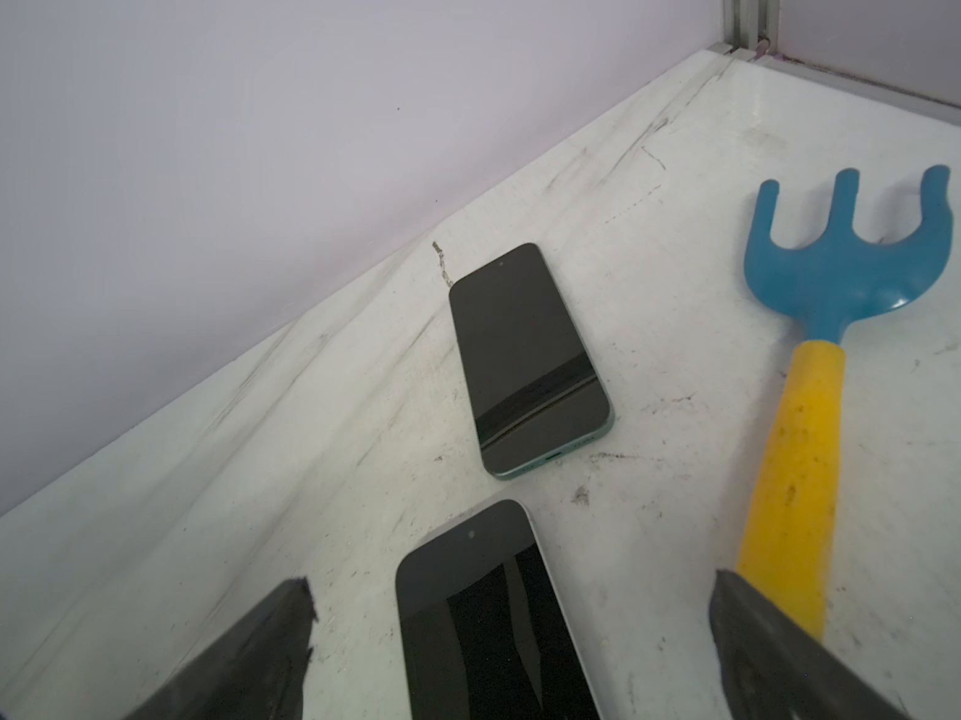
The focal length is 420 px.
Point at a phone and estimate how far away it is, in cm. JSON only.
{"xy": [542, 409], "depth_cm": 21.7}
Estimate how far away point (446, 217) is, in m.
0.376
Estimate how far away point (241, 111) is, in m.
0.310
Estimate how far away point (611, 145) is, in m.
0.331
